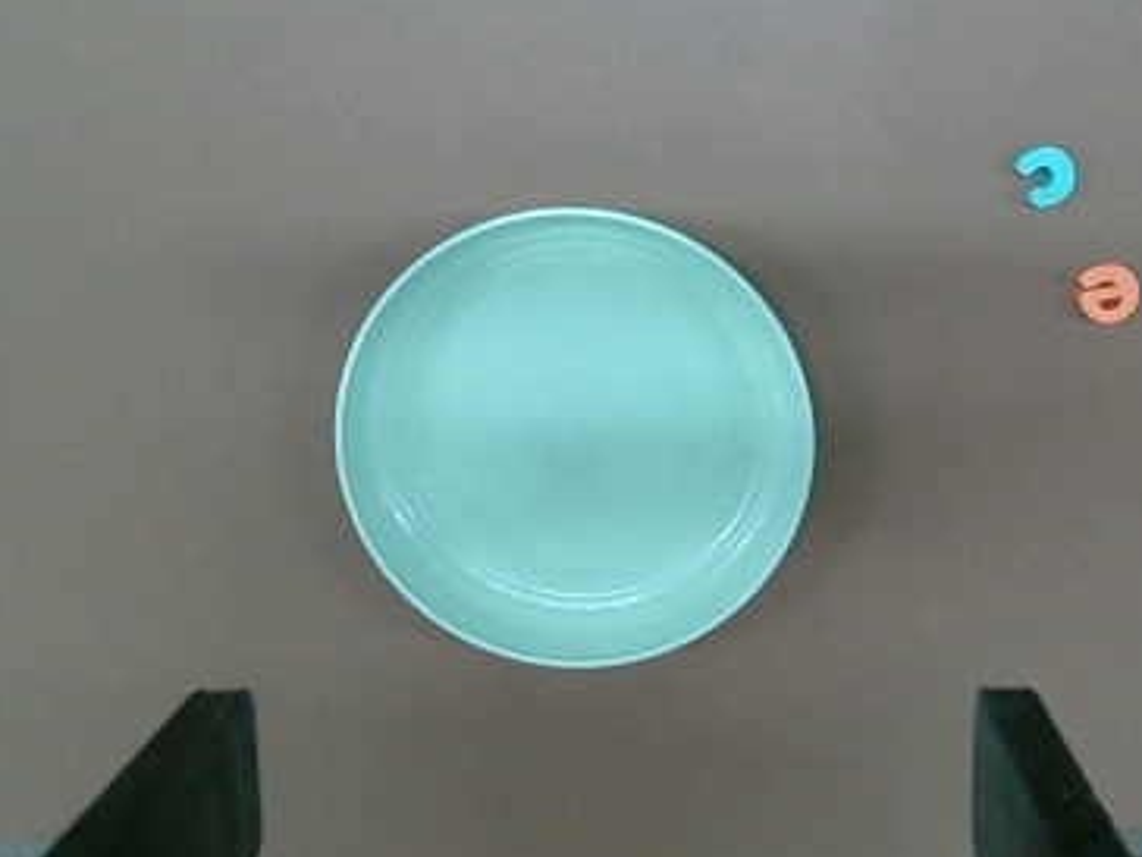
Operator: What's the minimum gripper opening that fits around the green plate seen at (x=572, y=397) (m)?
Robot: My estimate is 0.197 metres.
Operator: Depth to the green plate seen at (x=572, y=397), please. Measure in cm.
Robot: 52.0 centimetres, roughly.
